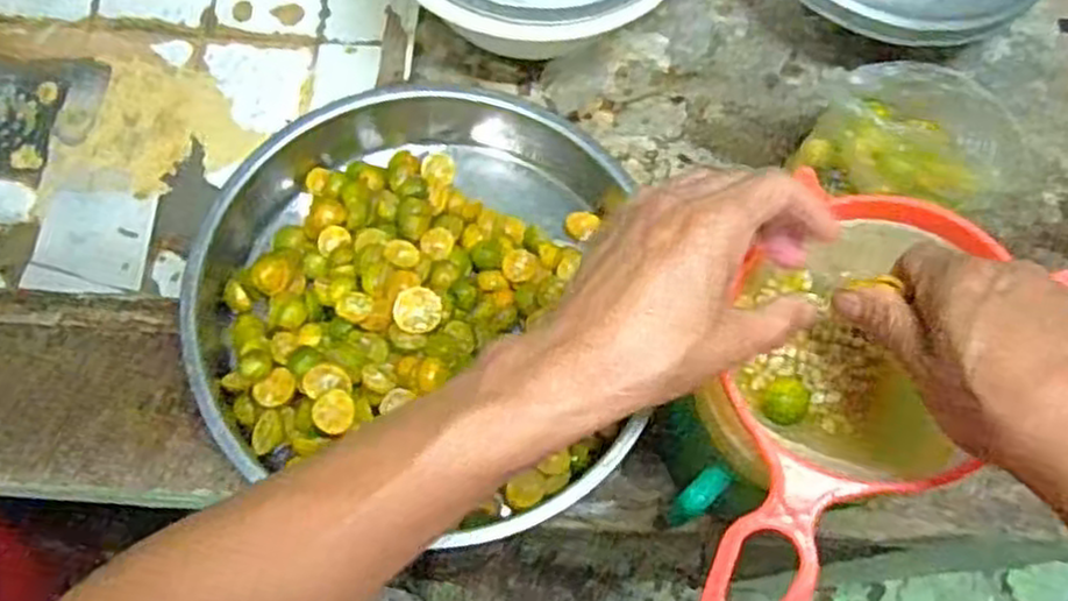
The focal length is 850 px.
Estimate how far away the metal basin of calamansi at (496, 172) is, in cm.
59.7
